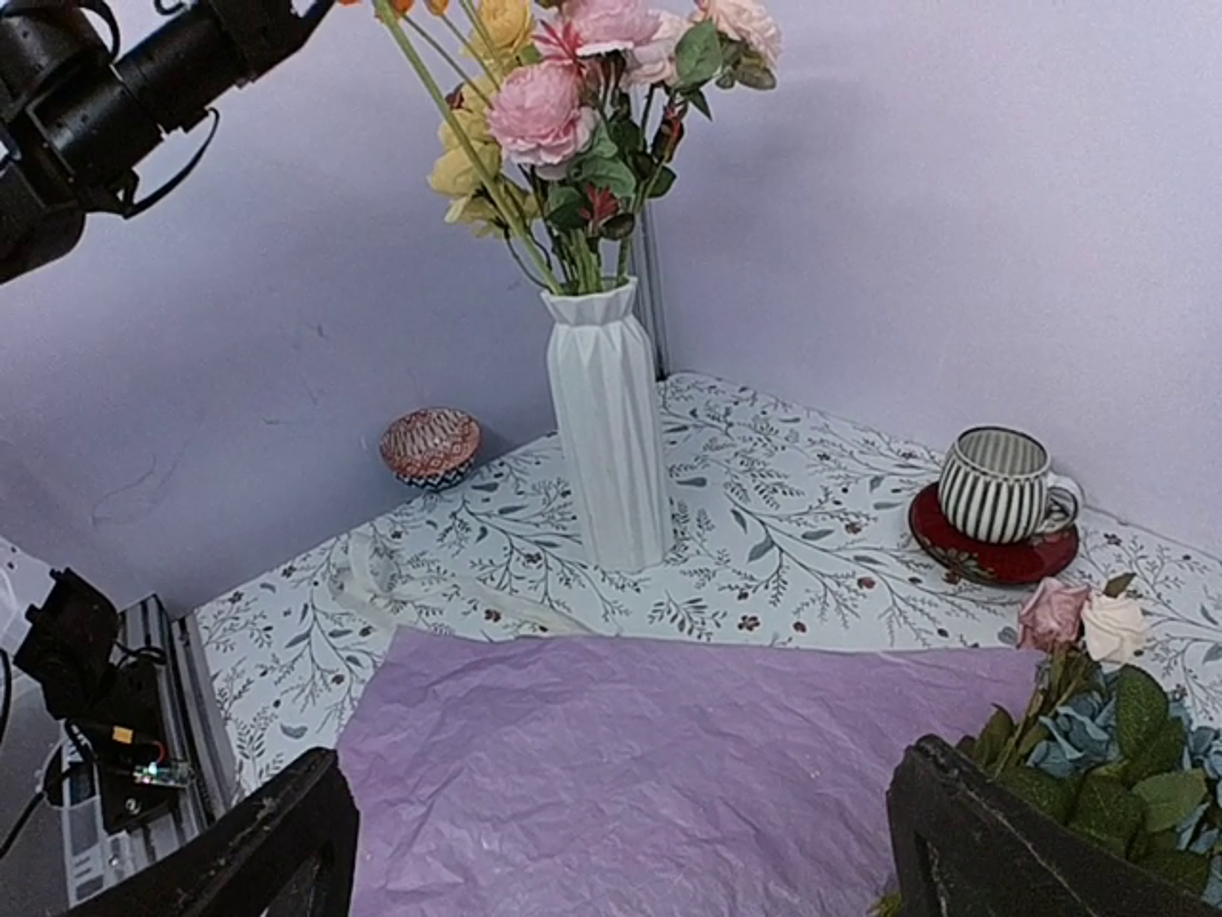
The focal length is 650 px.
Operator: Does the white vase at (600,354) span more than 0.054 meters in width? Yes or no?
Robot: Yes.
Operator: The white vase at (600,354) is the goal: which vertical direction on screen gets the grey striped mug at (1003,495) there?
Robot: Up.
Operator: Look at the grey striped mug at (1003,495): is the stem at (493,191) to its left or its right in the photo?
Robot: Left.
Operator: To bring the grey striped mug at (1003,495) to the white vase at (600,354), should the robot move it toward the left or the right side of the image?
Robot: Left.
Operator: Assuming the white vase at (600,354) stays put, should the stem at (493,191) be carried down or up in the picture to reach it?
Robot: Down.
